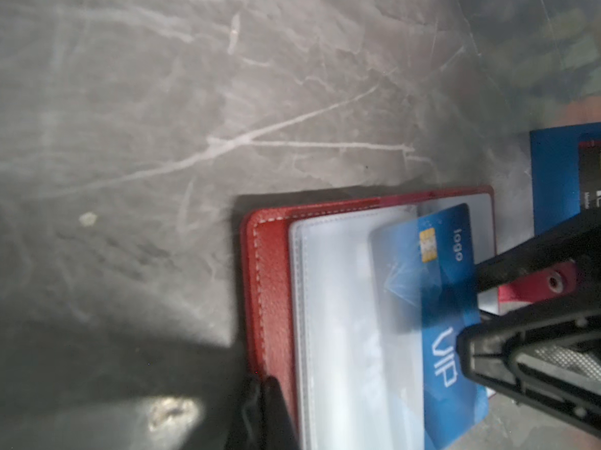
Q: Which half, top or bottom, does the blue card at (446, 316) occupy after the frame is given a three-quarter turn anticlockwise?
a) top
b) bottom
A: b
Q: Swiping the blue card at (446, 316) away from the gripper: right or left, from the camera's view?
a) right
b) left
A: a
